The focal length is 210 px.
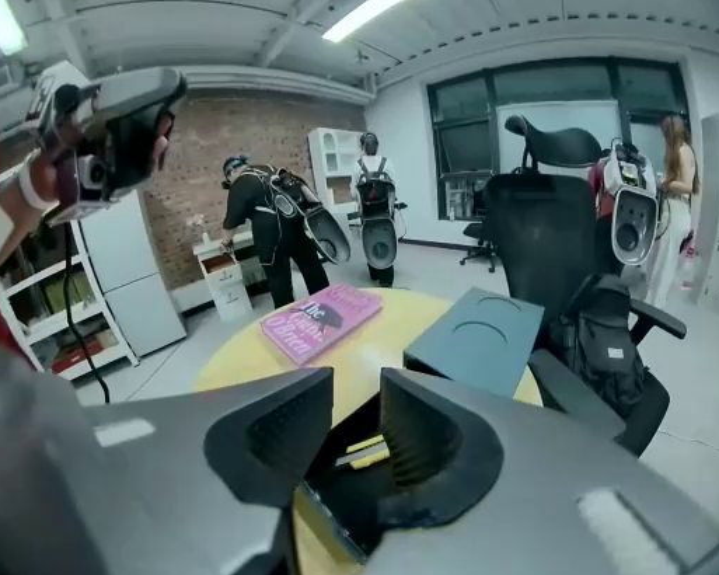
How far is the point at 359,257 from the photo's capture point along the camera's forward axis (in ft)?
9.71

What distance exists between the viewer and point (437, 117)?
2.48m

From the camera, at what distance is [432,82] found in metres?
2.15

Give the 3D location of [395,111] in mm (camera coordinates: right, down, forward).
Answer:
(575, -2718, 2598)

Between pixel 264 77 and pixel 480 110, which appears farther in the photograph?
pixel 480 110

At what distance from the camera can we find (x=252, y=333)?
0.46 meters

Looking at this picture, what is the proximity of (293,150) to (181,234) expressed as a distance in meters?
1.74

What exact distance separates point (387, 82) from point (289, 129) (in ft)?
5.54

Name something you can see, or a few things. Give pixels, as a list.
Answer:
- knife (363, 452)

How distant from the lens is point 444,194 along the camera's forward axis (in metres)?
2.98

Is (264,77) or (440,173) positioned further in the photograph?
(440,173)

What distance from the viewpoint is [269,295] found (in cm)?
225.1

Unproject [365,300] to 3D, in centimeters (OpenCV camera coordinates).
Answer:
(1.3, 3.1, 49.0)

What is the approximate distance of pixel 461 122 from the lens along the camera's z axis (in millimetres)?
2263

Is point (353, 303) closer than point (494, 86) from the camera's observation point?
Yes

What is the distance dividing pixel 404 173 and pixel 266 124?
2.15 metres

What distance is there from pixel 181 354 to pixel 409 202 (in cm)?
351.5

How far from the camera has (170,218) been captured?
1.67 metres
